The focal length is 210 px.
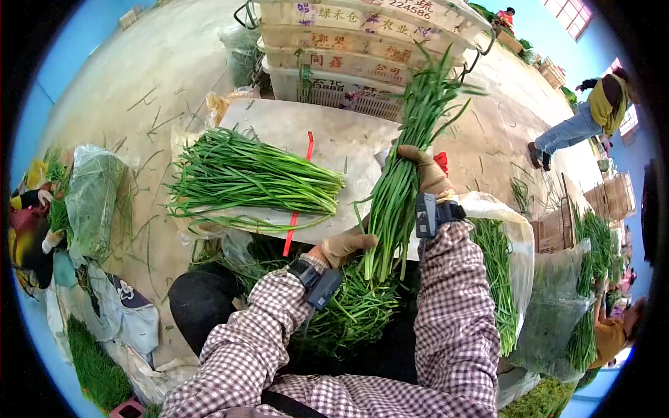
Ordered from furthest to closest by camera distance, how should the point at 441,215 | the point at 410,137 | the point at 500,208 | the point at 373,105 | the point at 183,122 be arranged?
the point at 183,122 → the point at 373,105 → the point at 500,208 → the point at 410,137 → the point at 441,215

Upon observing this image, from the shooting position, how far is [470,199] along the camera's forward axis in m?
0.516

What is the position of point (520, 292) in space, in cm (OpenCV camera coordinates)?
(68.6, 28.6, 51.5)

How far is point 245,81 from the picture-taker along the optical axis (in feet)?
2.837

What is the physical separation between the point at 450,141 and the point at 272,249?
109.1 cm

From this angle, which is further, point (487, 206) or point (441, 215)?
point (487, 206)

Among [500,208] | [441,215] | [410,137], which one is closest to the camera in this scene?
[441,215]

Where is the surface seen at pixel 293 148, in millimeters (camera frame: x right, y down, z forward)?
(-108, -178, 558)

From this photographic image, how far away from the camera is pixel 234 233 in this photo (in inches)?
21.63

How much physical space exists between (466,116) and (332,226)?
1.312 m

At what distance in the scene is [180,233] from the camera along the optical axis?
0.754 metres

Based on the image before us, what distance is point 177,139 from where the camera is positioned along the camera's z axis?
0.613 m

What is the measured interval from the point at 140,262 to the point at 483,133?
7.202 feet

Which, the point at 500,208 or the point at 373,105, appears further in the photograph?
the point at 373,105

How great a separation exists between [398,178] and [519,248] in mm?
612

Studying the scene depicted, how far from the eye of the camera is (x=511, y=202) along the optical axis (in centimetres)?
103.7

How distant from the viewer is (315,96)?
2.401 ft

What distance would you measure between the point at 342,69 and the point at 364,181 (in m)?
0.400

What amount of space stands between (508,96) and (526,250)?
199.9cm

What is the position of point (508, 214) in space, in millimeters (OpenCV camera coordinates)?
(550, 1, 504)

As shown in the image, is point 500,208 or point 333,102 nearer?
point 500,208

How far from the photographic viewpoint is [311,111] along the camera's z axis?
1.980 ft

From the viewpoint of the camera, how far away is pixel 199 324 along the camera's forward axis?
31.2 cm
